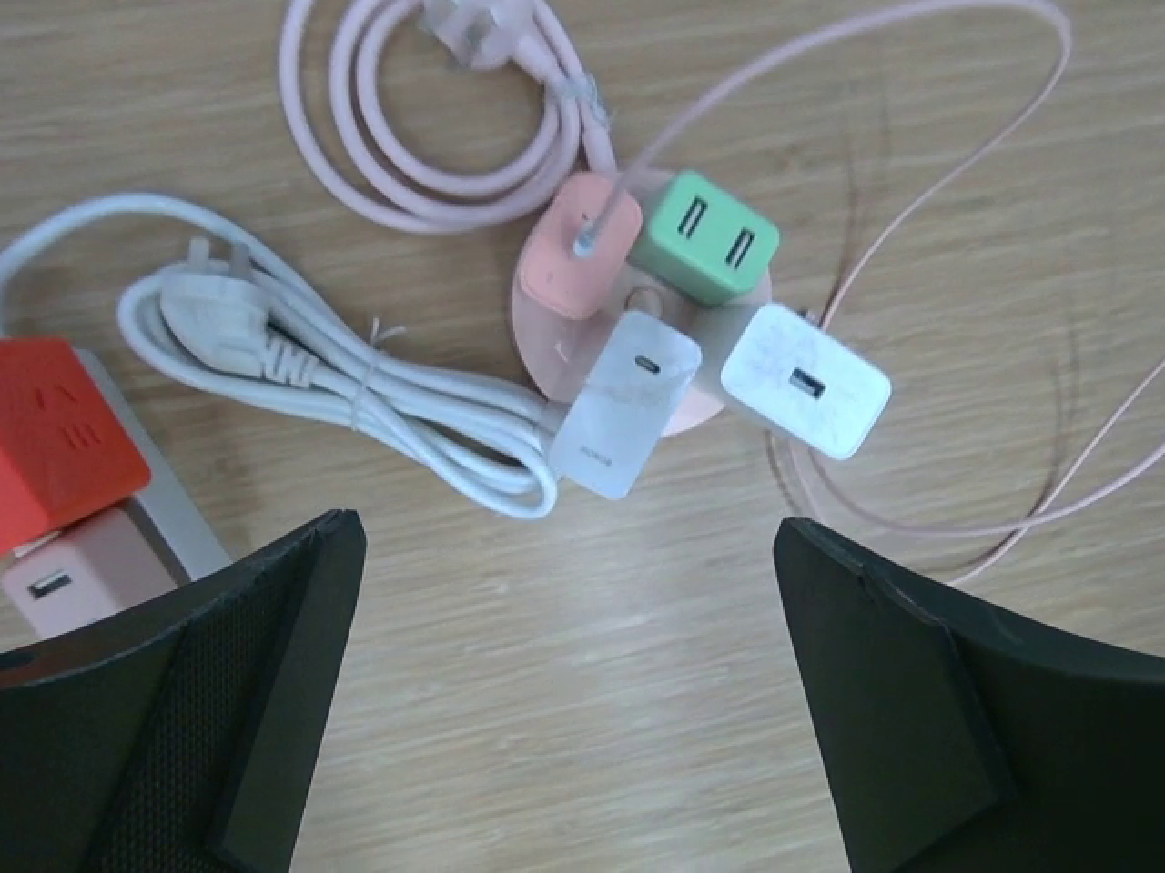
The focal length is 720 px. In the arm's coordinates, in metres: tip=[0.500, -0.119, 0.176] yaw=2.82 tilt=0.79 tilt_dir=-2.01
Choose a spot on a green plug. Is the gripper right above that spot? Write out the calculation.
Green plug: pixel (705, 244)
Where the gripper would land: (530, 458)
Offset right in the image ≈ 0.052 m
Offset up in the image ≈ 0.072 m
Image right, in the arm's axes = (cos(yaw), sin(yaw)) = (cos(2.82), sin(2.82)) = (-0.949, 0.316)
Image up, in the arm's axes = (-sin(yaw), cos(yaw)) = (-0.316, -0.949)
Move = offset right × image right + offset up × image up = 0.052 × (-0.949, 0.316) + 0.072 × (-0.316, -0.949) = (-0.072, -0.052) m
New position = tip + move = (0.500, -0.119) + (-0.072, -0.052) = (0.428, -0.171) m
Length of the move = √((-0.072)² + (-0.052)²) = 0.089 m
Lined up (within 0.02 m)? 0.089 ≥ 0.02, so no
